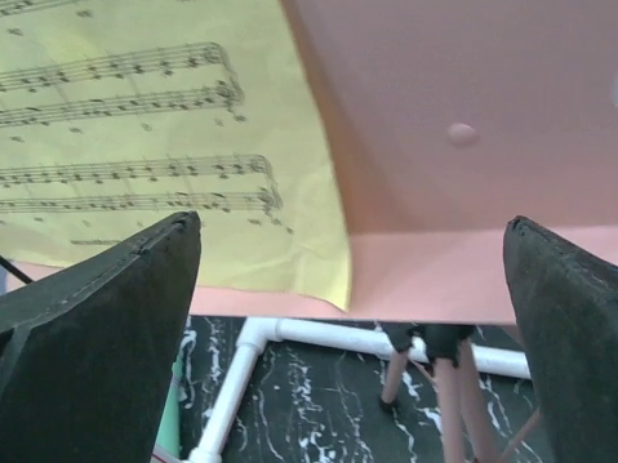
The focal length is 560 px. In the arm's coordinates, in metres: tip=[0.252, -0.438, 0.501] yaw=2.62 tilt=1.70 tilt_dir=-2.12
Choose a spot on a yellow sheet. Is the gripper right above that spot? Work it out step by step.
Yellow sheet: at (59, 53)
Where the gripper would land: (386, 328)
Error right in the image ≈ -0.090 m
Error up in the image ≈ 0.059 m
Image right, in the arm's axes = (cos(yaw), sin(yaw)) = (cos(2.62), sin(2.62)) = (-0.867, 0.498)
Image up, in the arm's axes = (-sin(yaw), cos(yaw)) = (-0.498, -0.867)
Move = error right · image right + error up · image up = -0.090 · (-0.867, 0.498) + 0.059 · (-0.498, -0.867) = (0.049, -0.096) m
Target = tip + move = (0.252, -0.438) + (0.049, -0.096) = (0.301, -0.534) m
Length of the move = √(0.049² + (-0.096)²) = 0.108 m
Lined up (within 0.02 m)? 0.108 ≥ 0.02, so no
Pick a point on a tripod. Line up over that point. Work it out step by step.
Tripod: at (462, 404)
Where the gripper would land: (386, 328)
Error right in the image ≈ 0.015 m
Error up in the image ≈ 0.046 m, ignoring height (the point only appears below the landing spot because of the viewpoint)
Image right, in the arm's axes = (cos(yaw), sin(yaw)) = (cos(2.62), sin(2.62)) = (-0.867, 0.498)
Image up, in the arm's axes = (-sin(yaw), cos(yaw)) = (-0.498, -0.867)
Move = error right · image right + error up · image up = 0.015 · (-0.867, 0.498) + 0.046 · (-0.498, -0.867) = (-0.036, -0.032) m
Target = tip + move = (0.252, -0.438) + (-0.036, -0.032) = (0.216, -0.470) m
Length of the move = √((-0.036)² + (-0.032)²) = 0.048 m
Lined up before the move (within 0.02 m)? 0.048 ≥ 0.02, so no
